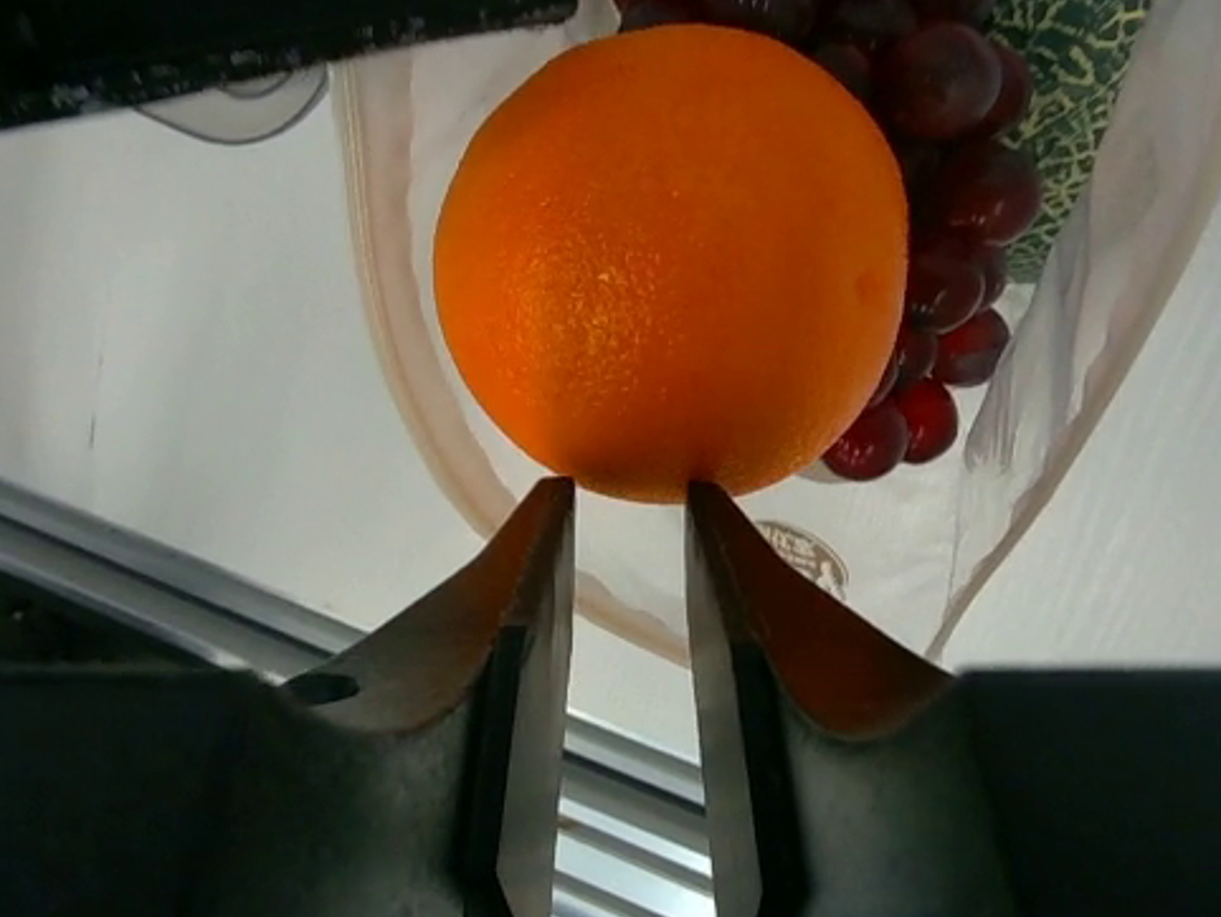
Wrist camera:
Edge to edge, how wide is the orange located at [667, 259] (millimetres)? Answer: Best guess: 69 mm.
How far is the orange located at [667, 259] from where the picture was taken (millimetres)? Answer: It's roughly 130 mm from the lens.
